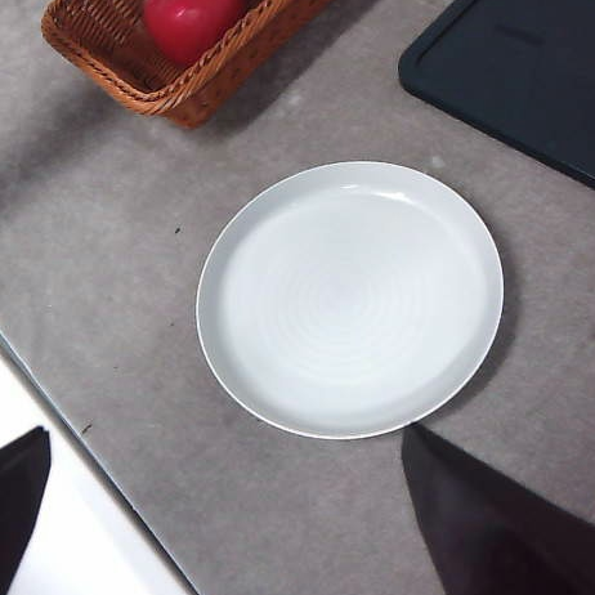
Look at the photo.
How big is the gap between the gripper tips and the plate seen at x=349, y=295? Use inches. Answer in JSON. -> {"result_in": 10}
